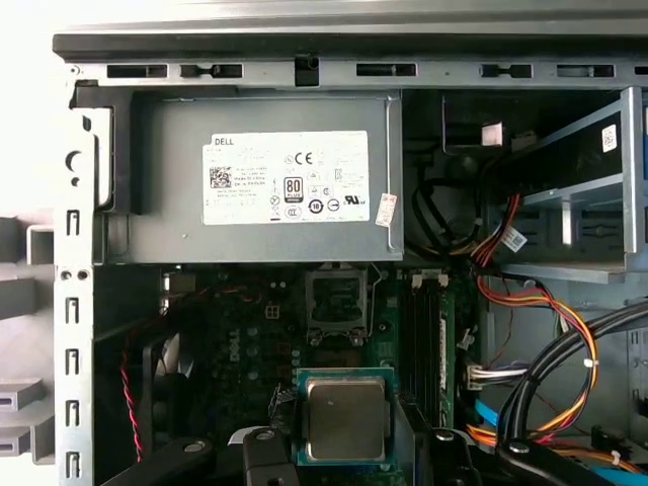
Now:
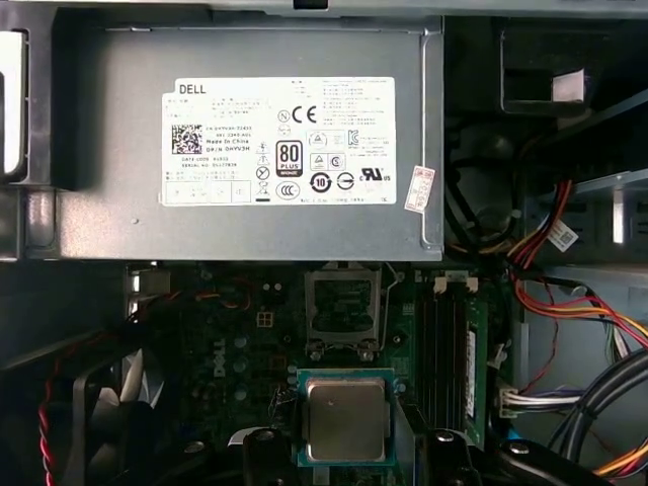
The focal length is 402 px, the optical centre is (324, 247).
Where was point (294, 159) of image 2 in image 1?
[296, 190]
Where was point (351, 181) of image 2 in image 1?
[337, 205]
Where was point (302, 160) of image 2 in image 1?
[302, 191]
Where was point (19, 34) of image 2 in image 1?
[108, 110]
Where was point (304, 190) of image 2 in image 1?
[304, 212]
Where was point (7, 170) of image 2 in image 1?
[101, 202]
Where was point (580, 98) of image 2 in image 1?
[500, 143]
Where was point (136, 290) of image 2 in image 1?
[167, 289]
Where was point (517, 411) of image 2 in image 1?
[482, 383]
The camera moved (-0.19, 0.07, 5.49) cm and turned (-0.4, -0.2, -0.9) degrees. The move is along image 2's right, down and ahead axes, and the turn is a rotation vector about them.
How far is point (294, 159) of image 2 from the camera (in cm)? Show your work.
Same point in image 1: (296, 190)
Lens distortion: small
Without the rotation = (296, 190) rotated by (0.4, 0.2, 0.9) degrees = (298, 187)
Shift in y = 187 - 159 = 28 px
Pixels from centre = 187 - 247 = -60 px
Depth = (focal length · move down - pixels from centre · move ahead) / shift = (402 · 0.07 - (-60) · 5.49) / 28 = (28.14 - (-329.4)) / 28 = 357.54 / 28 = 12.8 cm
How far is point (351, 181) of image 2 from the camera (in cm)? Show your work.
Same point in image 1: (337, 205)
Lens distortion: small
Without the rotation = (337, 205) rotated by (0.4, 0.2, 0.9) degrees = (339, 202)
Shift in y = 202 - 181 = 21 px
Pixels from centre = 202 - 247 = -45 px
Depth = (focal length · move down - pixels from centre · move ahead) / shift = (402 · 0.07 - (-45) · 5.49) / 21 = (28.14 - (-247.05)) / 21 = 275.19 / 21 = 13.1 cm
